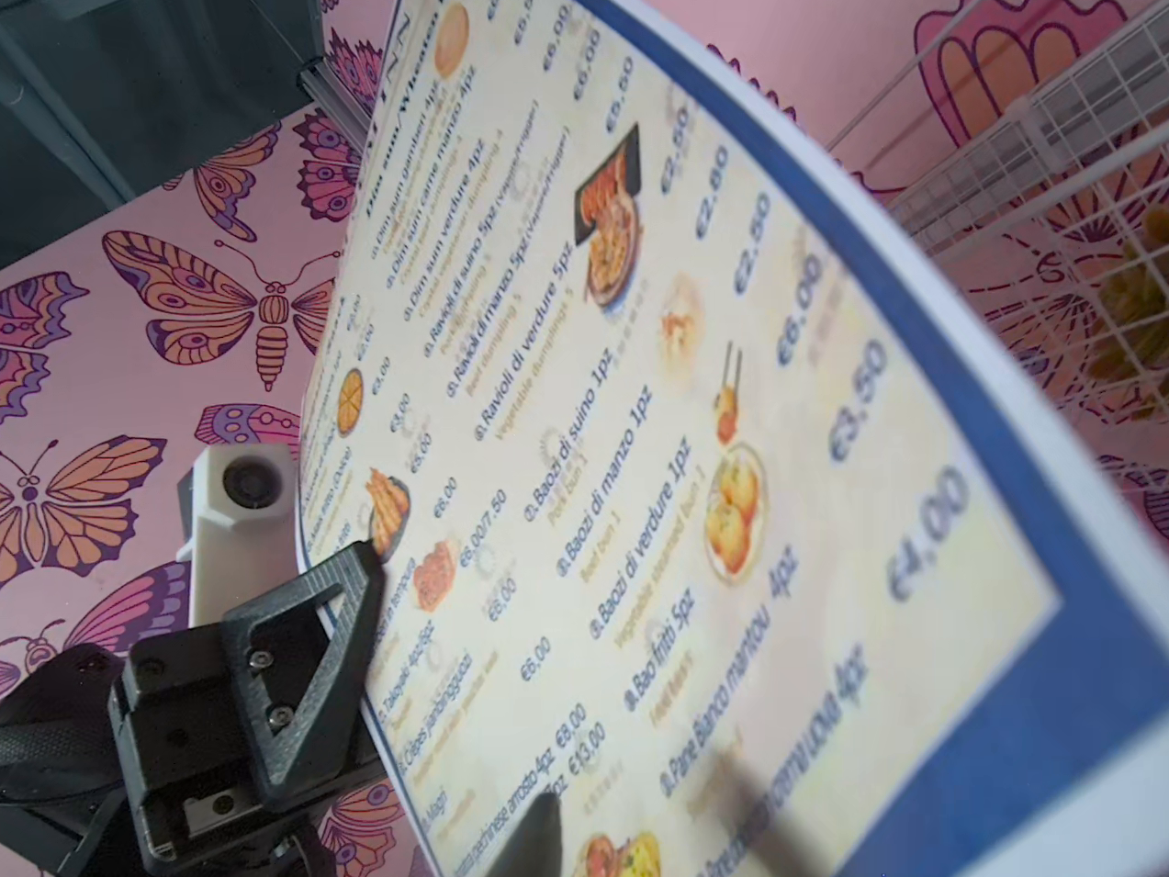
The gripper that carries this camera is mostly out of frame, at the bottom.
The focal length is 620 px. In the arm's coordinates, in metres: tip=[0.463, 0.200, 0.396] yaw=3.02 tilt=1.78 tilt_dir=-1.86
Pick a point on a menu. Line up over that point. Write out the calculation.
Menu: at (772, 608)
Going straight down, the gripper lands at: (715, 871)
Error right in the picture ≈ 0.031 m
Error up in the picture ≈ 0.001 m
Picture right, in the arm's axes = (cos(yaw), sin(yaw)) = (cos(3.02), sin(3.02)) = (-0.993, 0.121)
Picture up, in the arm's axes = (-sin(yaw), cos(yaw)) = (-0.121, -0.993)
Move = error right × picture right + error up × picture up = 0.031 × (-0.993, 0.121) + 0.001 × (-0.121, -0.993) = (-0.031, 0.003) m
Target = tip + move = (0.463, 0.200) + (-0.031, 0.003) = (0.432, 0.203) m
Length of the move = √((-0.031)² + 0.003²) = 0.031 m
Already lined up (within 0.02 m)? 0.031 ≥ 0.02, so no
